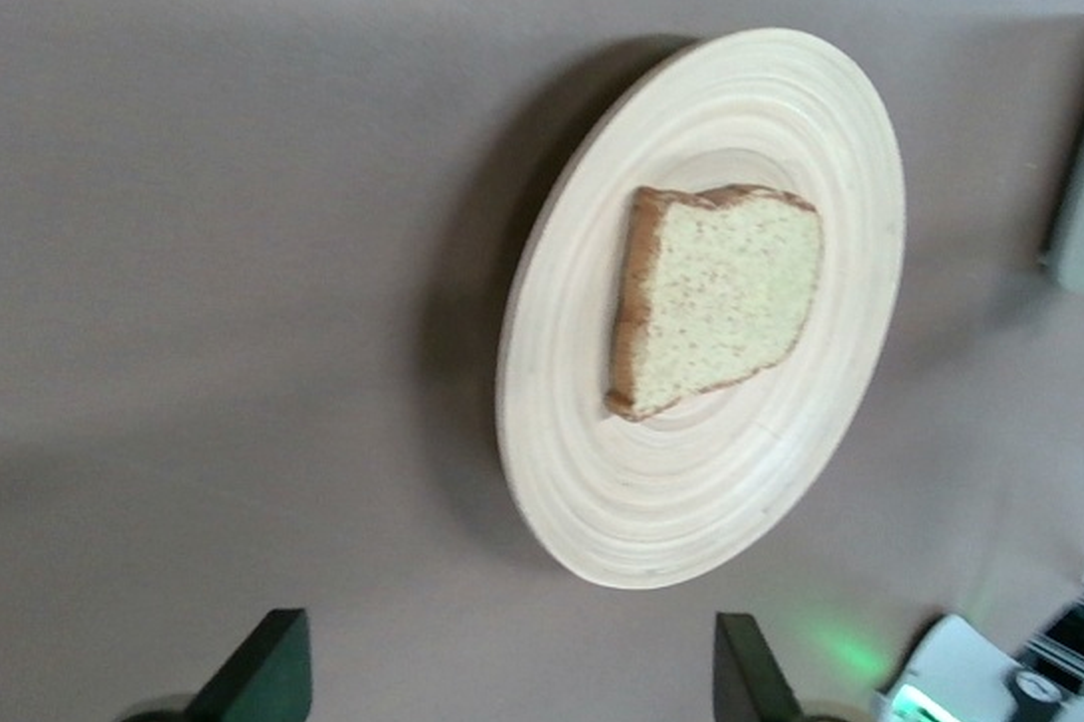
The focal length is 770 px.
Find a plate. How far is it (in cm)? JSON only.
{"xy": [713, 486], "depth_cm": 46.7}
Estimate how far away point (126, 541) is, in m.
0.286
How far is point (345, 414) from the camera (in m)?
0.327
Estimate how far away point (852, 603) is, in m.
0.734
